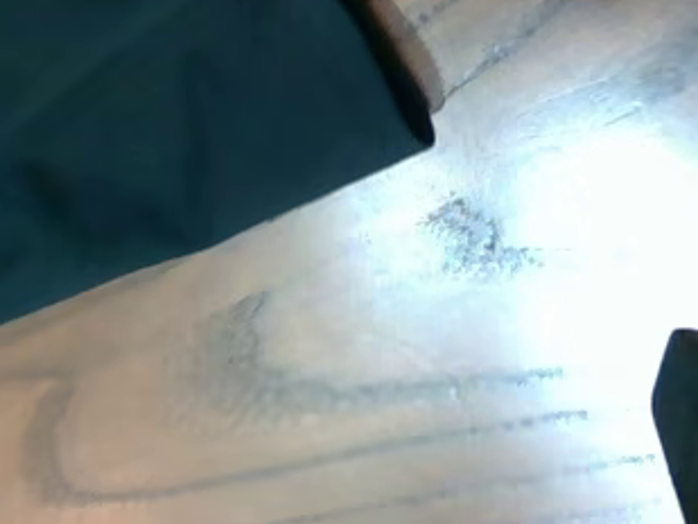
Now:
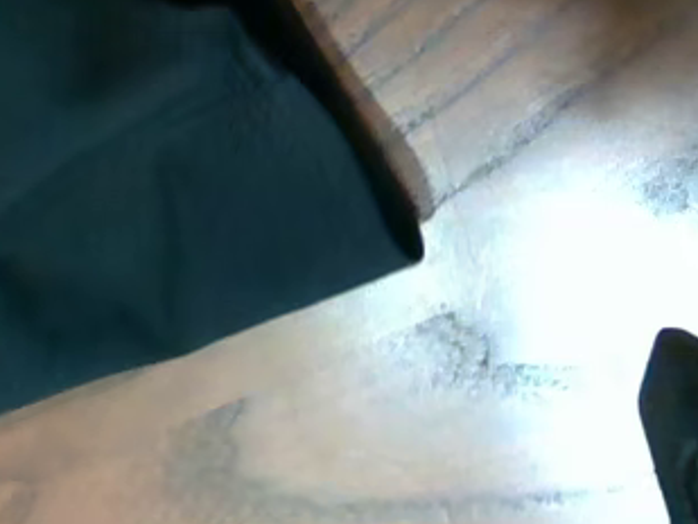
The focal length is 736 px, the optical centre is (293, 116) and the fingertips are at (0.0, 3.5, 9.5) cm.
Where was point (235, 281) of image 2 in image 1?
[257, 174]
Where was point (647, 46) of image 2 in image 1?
out of view
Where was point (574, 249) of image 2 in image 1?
[576, 135]
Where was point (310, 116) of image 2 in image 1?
[327, 11]
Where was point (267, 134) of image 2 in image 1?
[287, 30]
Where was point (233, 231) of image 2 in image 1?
[255, 126]
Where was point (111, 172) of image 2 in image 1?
[137, 72]
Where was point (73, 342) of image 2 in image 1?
[104, 240]
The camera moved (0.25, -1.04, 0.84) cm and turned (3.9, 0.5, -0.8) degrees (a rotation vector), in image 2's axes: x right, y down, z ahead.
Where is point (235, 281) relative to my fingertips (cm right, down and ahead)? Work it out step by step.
Same point in image 1: (257, 174)
Lens distortion: small
With the camera's turn undone = (257, 174) rotated by (-3.9, -0.5, 0.8) degrees = (249, 224)
Shift in y = 224 - 281 = -57 px
Pixels from centre = 224 - 116 = 108 px
Depth = (focal length * move down - pixels from centre * move ahead) / shift = (736 * (-1.04) - 108 * 0.84) / (-57) = (-765.44 - 90.72) / (-57) = -856.16 / (-57) = 15.0 cm
Right of the camera = (x - centre x) * depth / focal length = (235 - 293) * 15.0 / 736 = -1.2 cm
Down from the camera = (y - centre y) * depth / focal length = (281 - 116) * 15.0 / 736 = 3.4 cm
Offset = (right, down, depth) - fingertips = (-1.2, 3.4, 15.0) - (0.0, 3.5, 9.5) = (-1.2, -0.1, 5.5) cm
Between the fingers? no
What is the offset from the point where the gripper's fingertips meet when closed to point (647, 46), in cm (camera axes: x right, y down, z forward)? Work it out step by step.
Same point in image 1: out of view, so can't triangulate
Depth ≈ 11.7 cm
Right of the camera = (x - centre x) * depth / focal length = (647 - 293) * 11.7 / 736 = 5.6 cm
Down from the camera = (y - centre y) * depth / focal length = (46 - 116) * 11.7 / 736 = -1.1 cm
Offset = (right, down, depth) - fingertips = (5.6, -1.1, 11.7) - (0.0, 3.5, 9.5) = (5.6, -4.6, 2.2) cm
Between the fingers? no
